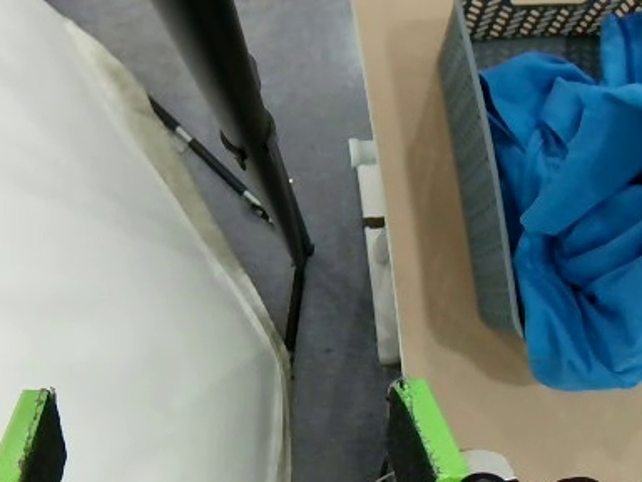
how far behind the black pole at (x=179, y=9), depth-wise, is the surface at (x=301, y=189)? Tell me briefly.
=> The surface at (x=301, y=189) sits 129.8 cm further back.
Hey, which is nearer the camera, the surface at (x=224, y=245) or the surface at (x=535, y=94)? Tell me briefly.
=> The surface at (x=535, y=94) is nearer.
Compute the depth of the surface at (x=425, y=367) in camera coordinates. Tell me briefly.
=> Close to 55.0 cm.
